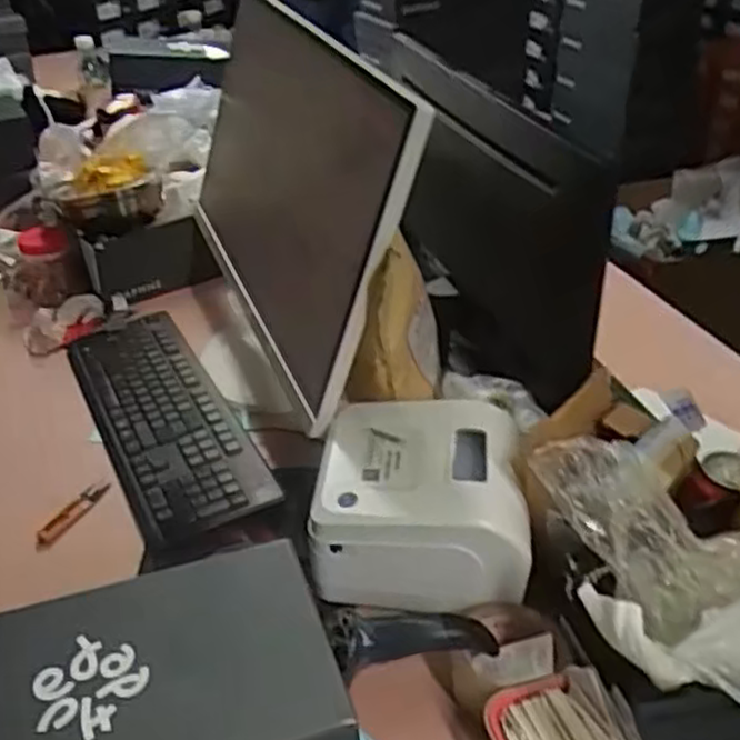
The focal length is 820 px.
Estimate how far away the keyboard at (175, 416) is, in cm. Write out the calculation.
Edge pixels: (130, 318), (219, 527)
Real span ≈ 27.8 cm
Apparent span = √((219 - 130)² + (527 - 318)²) = 227 px
Distance from the camera = focal length · real span / apparent span = 820 · 27.8 / 227 = 100.4 cm
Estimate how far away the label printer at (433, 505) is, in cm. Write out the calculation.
Edge pixels: (307, 520), (529, 518)
Real span ≈ 21.1 cm
Apparent span = √((529 - 307)² + (520 - 518)²) = 222 px
Distance from the camera = focal length · real span / apparent span = 820 · 21.1 / 222 = 77.9 cm
